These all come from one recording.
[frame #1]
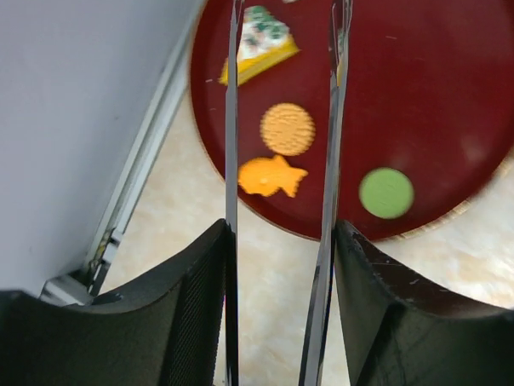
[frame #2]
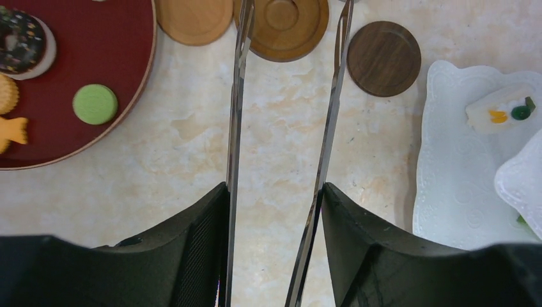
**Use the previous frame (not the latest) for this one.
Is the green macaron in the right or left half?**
Right

